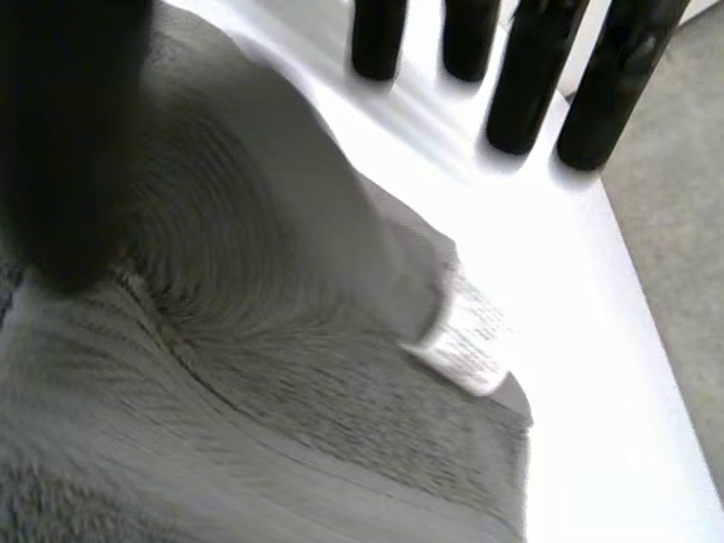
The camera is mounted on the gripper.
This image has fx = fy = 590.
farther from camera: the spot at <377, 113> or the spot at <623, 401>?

The spot at <623, 401>.

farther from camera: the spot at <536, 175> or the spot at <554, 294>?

The spot at <536, 175>.

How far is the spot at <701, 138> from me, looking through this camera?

679 millimeters.

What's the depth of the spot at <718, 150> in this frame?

657 millimeters.

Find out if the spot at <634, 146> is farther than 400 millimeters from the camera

Yes.

